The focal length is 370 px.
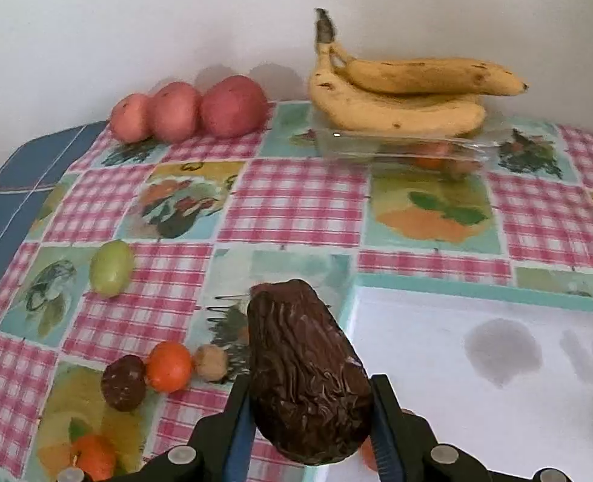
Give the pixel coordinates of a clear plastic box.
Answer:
[401, 147]

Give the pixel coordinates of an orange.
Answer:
(371, 459)

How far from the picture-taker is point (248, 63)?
0.449 metres

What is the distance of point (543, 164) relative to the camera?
339 mm

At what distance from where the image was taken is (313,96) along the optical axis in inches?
12.39

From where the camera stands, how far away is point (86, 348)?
0.268 metres

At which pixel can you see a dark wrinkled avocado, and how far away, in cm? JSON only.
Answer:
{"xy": [304, 377], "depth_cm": 9.2}

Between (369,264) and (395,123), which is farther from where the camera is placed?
(395,123)

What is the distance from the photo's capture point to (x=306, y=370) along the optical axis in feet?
0.305

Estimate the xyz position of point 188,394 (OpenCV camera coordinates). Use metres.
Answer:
(-0.076, 0.104, 0.233)

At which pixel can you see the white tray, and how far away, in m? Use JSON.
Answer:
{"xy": [522, 450], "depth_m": 0.170}

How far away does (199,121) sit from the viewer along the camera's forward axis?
0.435m

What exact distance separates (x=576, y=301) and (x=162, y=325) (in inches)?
12.28

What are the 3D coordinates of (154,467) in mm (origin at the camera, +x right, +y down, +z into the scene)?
(-31, 47, 65)

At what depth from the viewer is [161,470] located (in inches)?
2.54

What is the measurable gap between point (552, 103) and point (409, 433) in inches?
18.62

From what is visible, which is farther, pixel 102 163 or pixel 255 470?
pixel 102 163

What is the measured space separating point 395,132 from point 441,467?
0.279 metres

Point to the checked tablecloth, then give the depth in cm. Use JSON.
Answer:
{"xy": [298, 207], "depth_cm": 32.4}

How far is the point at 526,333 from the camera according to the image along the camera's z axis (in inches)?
8.66

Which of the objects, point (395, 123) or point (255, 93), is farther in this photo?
point (255, 93)

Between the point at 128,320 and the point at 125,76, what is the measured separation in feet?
1.310
